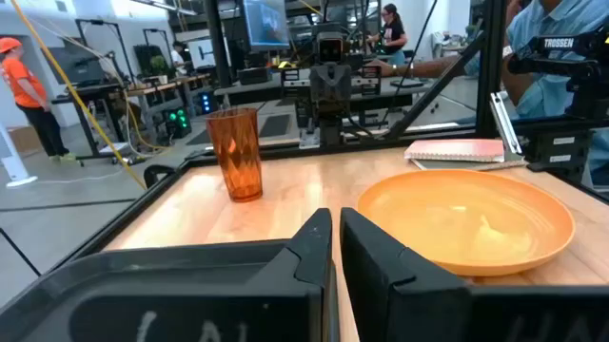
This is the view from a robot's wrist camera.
Question: I need the cup at the plate at x=477, y=219. Do I move it left or right in the picture? Format: JSON
Answer: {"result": "right"}

Question: Does forward motion of 7 inches put the gripper's fingertips on the near side of the point level with the cup? Format: JSON
Answer: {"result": true}

Question: Is the cup located up or down from the plate at x=477, y=219, as seen in the picture? Format: JSON
Answer: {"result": "up"}

